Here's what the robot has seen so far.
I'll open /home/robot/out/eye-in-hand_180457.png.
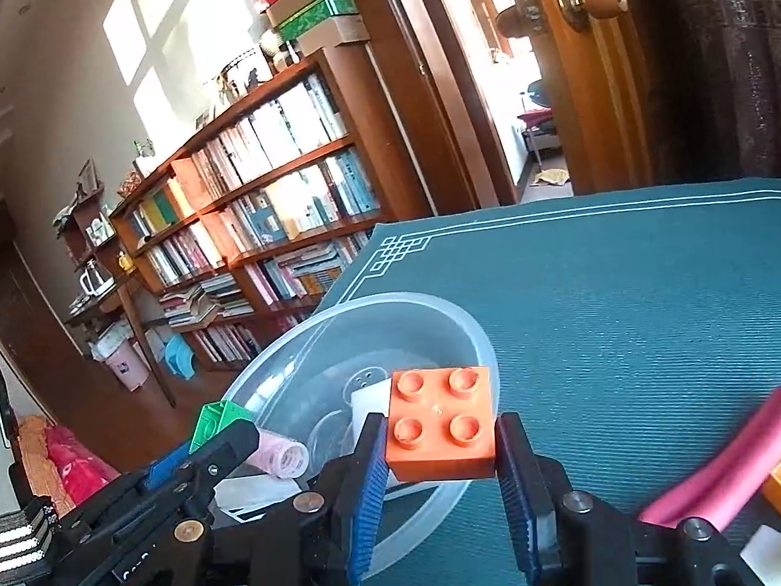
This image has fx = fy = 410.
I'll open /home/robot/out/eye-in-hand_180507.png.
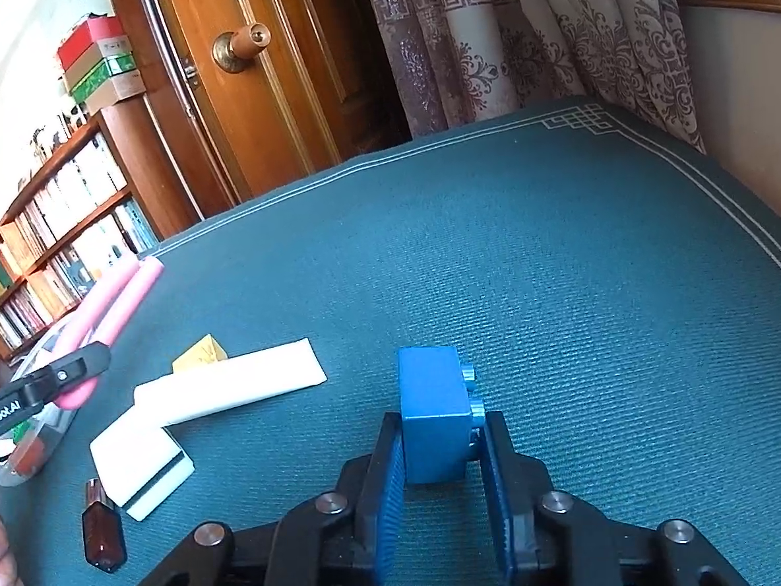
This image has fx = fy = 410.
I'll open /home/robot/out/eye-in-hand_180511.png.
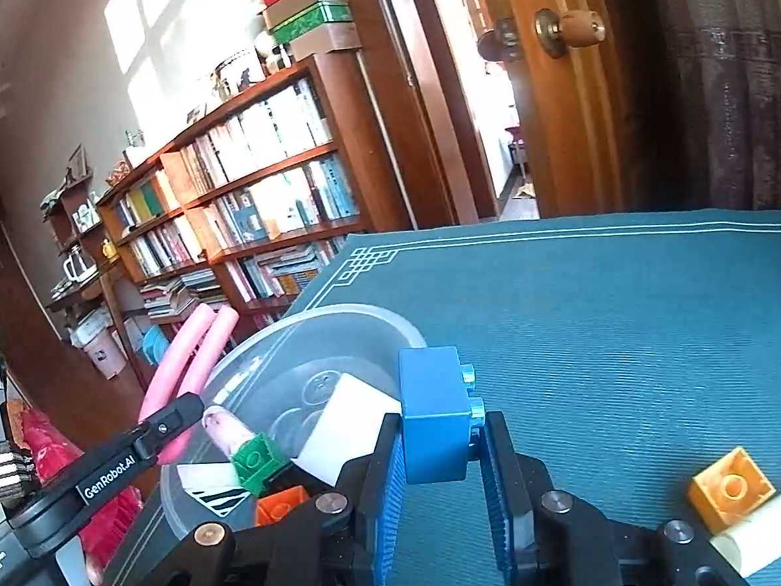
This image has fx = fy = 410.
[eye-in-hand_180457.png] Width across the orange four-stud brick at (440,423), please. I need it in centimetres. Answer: 3.0
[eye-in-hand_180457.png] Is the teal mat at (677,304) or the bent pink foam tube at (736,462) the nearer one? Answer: bent pink foam tube
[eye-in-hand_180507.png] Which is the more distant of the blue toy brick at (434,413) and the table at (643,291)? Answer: table
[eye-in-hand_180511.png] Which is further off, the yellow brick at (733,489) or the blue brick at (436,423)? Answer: yellow brick
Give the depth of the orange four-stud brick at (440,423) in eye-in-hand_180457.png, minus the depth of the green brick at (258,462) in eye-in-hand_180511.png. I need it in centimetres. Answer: -12.3
